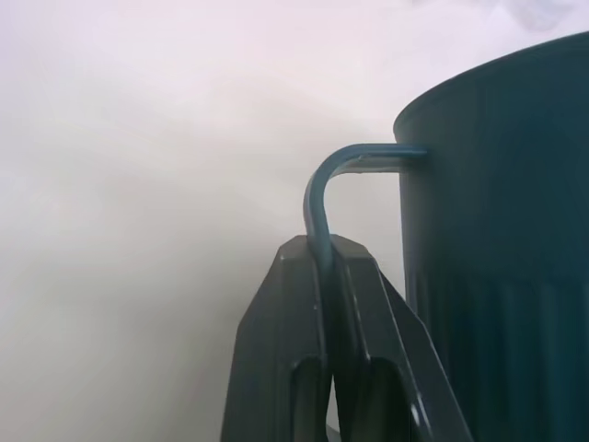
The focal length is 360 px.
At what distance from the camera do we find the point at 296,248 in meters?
0.08

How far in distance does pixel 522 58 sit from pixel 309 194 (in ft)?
0.17

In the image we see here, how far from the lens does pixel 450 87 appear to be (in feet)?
0.28

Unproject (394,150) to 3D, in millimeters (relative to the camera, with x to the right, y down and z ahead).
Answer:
(24, -18, 89)

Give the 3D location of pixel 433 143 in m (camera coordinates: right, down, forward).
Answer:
(0.033, -0.019, 0.087)

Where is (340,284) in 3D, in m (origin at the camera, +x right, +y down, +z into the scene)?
(0.009, 0.012, 0.069)

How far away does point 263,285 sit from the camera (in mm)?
68

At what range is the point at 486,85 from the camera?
0.08m

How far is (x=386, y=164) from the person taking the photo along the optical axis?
3.60 inches

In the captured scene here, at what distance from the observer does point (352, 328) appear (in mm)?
62

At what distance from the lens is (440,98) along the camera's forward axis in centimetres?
8.6

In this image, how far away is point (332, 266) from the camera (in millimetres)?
74

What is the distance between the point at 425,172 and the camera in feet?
0.29
